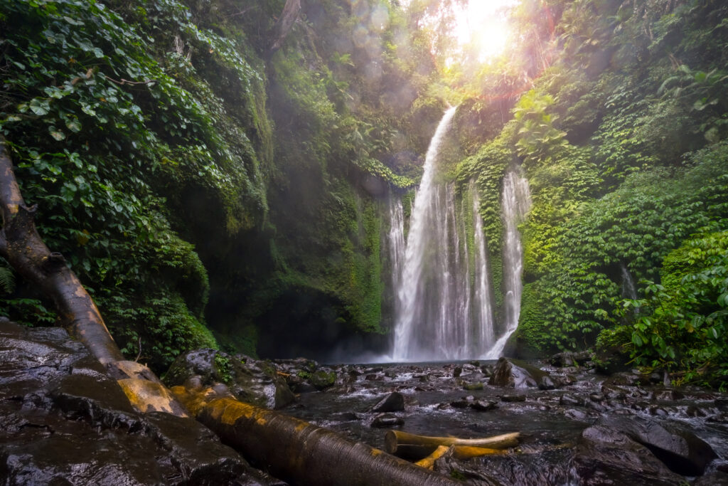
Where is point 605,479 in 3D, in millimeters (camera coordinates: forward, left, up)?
(2432, -1698, -1660)

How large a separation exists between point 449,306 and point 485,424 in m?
10.9

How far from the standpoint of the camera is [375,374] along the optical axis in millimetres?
7992

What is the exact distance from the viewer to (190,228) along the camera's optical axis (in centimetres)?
786

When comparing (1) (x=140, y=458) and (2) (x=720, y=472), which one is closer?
(1) (x=140, y=458)

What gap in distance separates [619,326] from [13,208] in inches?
374

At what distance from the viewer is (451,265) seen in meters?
15.3

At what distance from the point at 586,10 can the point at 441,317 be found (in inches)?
574

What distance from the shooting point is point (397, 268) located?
638 inches

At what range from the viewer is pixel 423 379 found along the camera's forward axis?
7316mm

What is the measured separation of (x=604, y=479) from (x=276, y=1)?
1418 cm

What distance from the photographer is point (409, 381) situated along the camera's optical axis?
23.6ft

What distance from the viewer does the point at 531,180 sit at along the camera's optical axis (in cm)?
1381

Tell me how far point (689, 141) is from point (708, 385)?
904 cm

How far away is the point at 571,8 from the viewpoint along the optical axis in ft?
51.2

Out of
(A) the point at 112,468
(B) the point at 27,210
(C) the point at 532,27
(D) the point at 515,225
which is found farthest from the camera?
(C) the point at 532,27

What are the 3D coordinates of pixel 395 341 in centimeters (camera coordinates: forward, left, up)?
(1503, -138, -430)

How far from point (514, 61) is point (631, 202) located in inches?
458

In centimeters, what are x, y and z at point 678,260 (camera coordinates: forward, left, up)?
(761, -692, -38)

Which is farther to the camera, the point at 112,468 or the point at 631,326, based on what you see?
the point at 631,326

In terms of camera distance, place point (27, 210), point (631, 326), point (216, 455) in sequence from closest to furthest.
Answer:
1. point (216, 455)
2. point (27, 210)
3. point (631, 326)

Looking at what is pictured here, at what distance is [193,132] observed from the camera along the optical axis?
23.6 ft

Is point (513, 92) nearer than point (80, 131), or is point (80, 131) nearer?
point (80, 131)
